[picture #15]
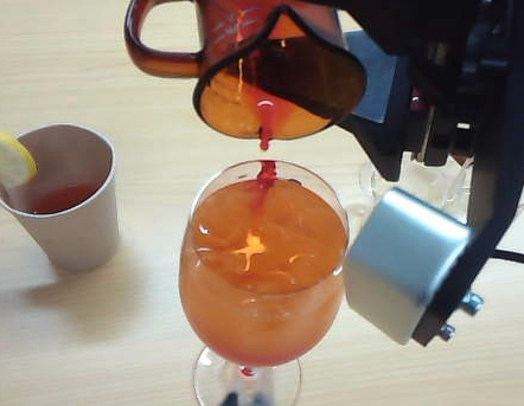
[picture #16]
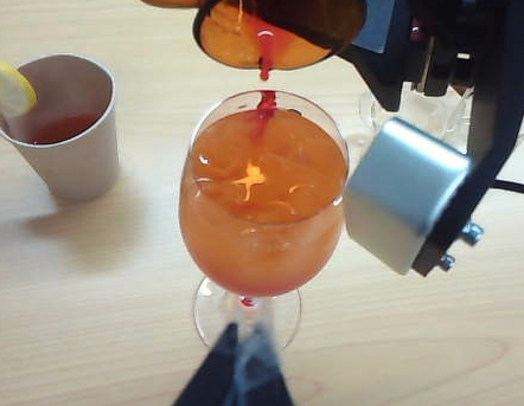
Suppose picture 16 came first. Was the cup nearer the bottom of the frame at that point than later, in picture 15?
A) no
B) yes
A) no
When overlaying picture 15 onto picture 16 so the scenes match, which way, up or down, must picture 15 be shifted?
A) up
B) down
A) up
